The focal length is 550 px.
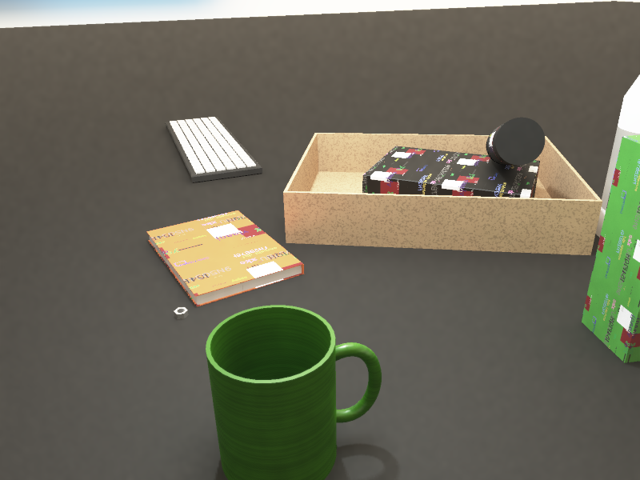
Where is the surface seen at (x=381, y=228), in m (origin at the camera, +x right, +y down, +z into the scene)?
(0.081, -0.015, 0.732)

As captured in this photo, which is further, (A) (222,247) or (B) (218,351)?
(A) (222,247)

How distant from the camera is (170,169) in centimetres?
106.2

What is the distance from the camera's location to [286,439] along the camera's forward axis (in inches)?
14.42

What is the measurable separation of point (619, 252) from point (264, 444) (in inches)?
14.40

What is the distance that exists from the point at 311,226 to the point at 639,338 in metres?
0.403

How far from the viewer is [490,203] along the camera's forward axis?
697 mm

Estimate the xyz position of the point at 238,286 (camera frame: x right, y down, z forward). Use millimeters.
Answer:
(-95, 54, 640)

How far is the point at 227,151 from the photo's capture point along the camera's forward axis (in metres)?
1.101

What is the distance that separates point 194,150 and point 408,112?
1.998ft

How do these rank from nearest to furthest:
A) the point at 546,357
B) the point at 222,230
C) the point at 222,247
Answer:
1. the point at 546,357
2. the point at 222,247
3. the point at 222,230

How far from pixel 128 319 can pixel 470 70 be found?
177.1cm

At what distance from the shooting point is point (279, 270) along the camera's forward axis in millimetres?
662

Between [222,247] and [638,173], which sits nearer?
[638,173]

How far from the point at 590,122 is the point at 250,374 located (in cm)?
118.0

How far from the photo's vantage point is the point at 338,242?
0.750 meters

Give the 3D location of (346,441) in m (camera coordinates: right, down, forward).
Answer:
(0.021, 0.160, 0.437)

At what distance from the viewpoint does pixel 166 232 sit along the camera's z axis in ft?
2.513

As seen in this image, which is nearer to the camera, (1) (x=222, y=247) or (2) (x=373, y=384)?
(2) (x=373, y=384)

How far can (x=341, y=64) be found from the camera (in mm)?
2219

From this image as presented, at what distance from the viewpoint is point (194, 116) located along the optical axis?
145.5cm

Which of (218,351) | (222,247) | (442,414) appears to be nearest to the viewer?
(218,351)

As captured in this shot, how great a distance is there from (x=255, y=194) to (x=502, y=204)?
41.6cm
